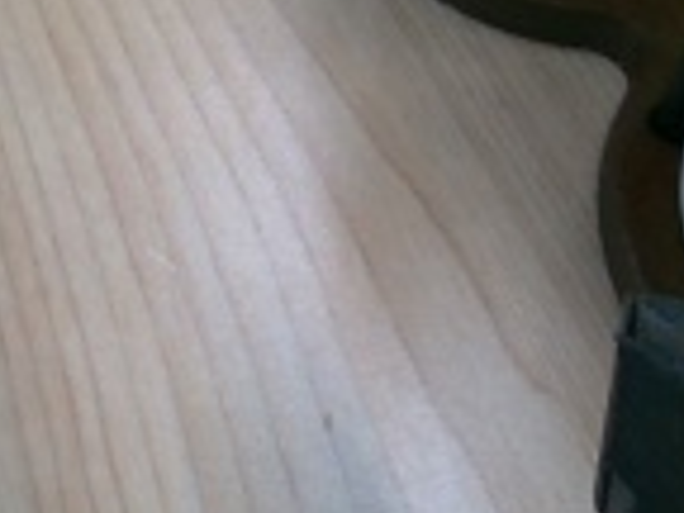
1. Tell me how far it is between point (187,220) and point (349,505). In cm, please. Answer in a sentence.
They're about 5.7 cm apart.
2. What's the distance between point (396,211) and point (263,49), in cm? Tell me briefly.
~4.2 cm
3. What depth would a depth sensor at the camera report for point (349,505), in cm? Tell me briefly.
About 16.0 cm.
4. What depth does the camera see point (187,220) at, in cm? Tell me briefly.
About 18.1 cm.
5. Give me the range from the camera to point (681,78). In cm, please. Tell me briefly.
Approximately 17.2 cm.
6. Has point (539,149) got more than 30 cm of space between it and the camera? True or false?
False.
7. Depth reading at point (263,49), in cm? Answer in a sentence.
Its depth is about 19.9 cm.
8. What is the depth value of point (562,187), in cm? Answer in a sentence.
I'd estimate 18.9 cm.
